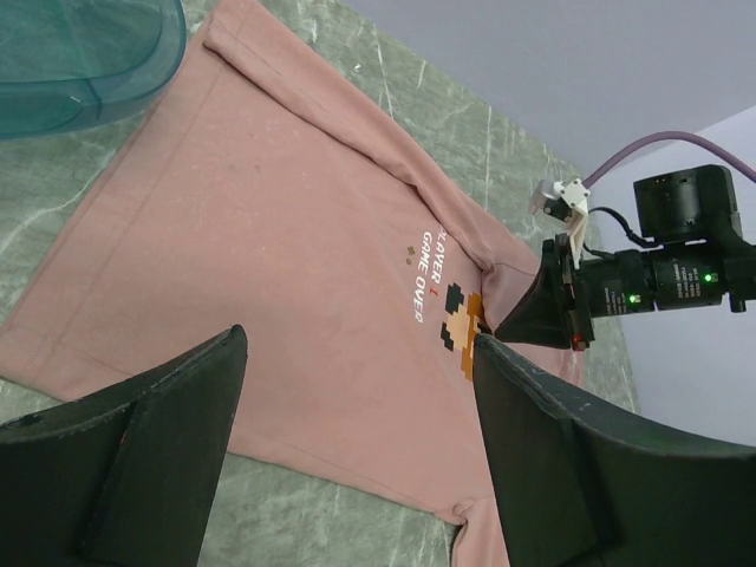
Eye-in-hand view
Would an arrow drawn from the gripper pointing toward the graphic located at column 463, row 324 aim to the left or right? Answer in JSON. -> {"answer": "right"}
Gripper's leading side when heading for the graphic, camera view: right or left? Answer in JSON. -> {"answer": "right"}
